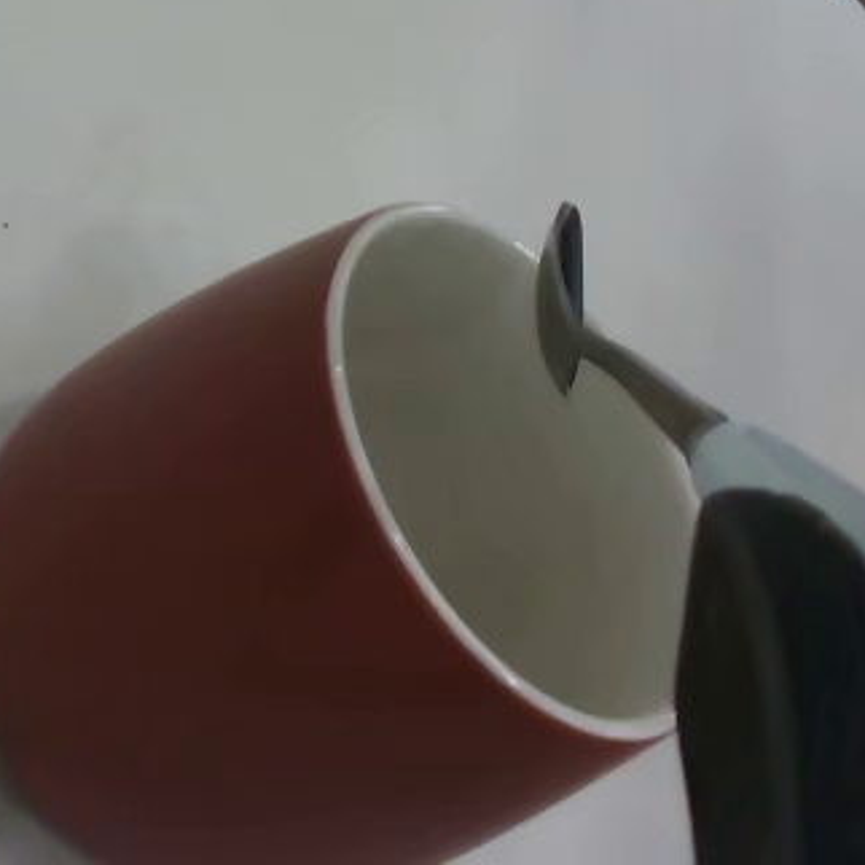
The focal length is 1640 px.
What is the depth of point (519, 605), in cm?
25.2
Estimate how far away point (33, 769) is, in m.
0.242
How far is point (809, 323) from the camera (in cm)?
52.8
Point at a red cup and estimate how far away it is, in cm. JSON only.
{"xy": [321, 589], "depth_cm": 20.1}
